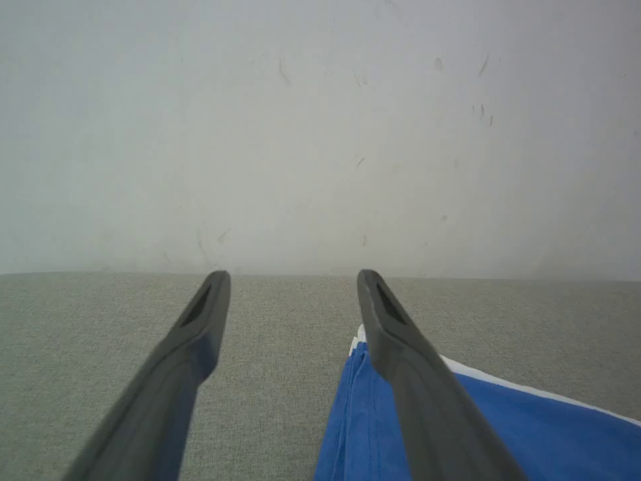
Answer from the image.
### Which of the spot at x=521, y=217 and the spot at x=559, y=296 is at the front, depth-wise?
the spot at x=559, y=296

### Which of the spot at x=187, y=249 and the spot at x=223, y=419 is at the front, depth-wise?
the spot at x=223, y=419

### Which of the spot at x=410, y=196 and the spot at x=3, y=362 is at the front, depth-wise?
the spot at x=3, y=362

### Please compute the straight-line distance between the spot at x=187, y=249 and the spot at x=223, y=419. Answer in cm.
34cm

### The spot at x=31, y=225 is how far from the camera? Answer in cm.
46cm

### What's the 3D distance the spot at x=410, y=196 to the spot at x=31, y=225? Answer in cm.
57cm

